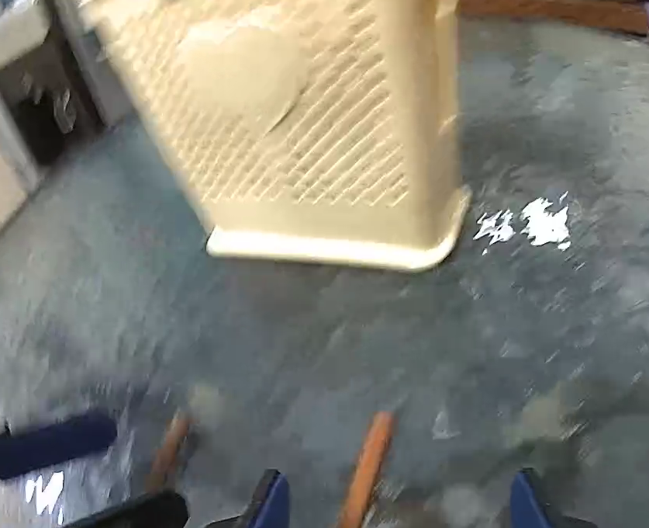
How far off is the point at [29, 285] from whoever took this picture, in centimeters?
Close to 32.3cm.
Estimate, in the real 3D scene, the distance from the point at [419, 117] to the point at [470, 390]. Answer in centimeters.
My estimate is 9.9cm.
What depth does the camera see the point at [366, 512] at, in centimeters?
Around 14.0cm.
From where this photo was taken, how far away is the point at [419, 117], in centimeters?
Estimated at 15.8cm.
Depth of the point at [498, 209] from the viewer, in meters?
0.235m or so.
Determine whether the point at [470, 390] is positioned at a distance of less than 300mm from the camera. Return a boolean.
True
